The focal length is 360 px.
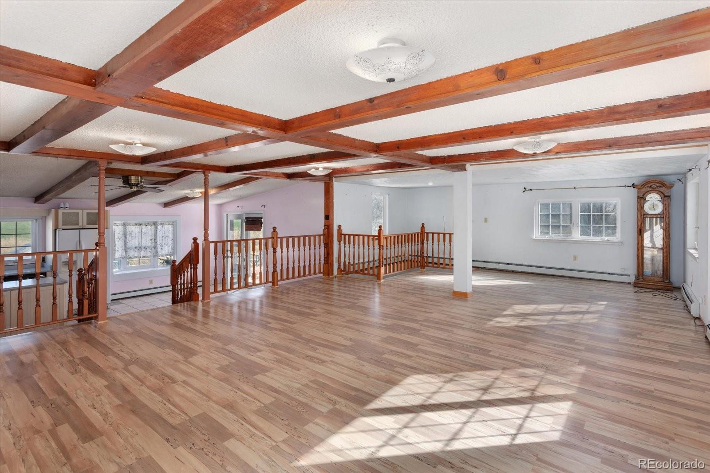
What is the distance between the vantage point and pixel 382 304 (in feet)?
17.5

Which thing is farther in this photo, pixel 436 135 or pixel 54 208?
pixel 54 208

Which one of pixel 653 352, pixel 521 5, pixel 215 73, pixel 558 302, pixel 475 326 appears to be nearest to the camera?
pixel 521 5

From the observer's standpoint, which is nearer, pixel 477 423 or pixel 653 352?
pixel 477 423

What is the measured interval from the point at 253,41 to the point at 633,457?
9.58ft

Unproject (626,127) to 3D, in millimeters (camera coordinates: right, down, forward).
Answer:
(2571, -1028, 3389)

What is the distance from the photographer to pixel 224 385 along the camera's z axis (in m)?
2.79

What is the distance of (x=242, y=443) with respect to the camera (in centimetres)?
209

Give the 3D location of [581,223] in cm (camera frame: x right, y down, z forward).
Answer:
(473, -27, 746)

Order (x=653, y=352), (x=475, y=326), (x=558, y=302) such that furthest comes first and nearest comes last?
(x=558, y=302) > (x=475, y=326) > (x=653, y=352)

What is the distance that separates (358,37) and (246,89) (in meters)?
0.99

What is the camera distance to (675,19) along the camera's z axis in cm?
147

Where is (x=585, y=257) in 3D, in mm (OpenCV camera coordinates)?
(4725, 428, 7344)

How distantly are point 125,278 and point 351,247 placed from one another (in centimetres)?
552

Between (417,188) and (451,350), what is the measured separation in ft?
22.5

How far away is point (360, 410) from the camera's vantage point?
244 centimetres

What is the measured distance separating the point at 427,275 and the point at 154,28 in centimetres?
699

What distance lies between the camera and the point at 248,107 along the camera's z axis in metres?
2.72

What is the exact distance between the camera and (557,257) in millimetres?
7703

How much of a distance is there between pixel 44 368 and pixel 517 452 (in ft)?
12.2

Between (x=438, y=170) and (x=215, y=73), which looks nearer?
(x=215, y=73)

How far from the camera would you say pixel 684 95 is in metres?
2.48

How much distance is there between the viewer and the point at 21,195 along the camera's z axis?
686 cm
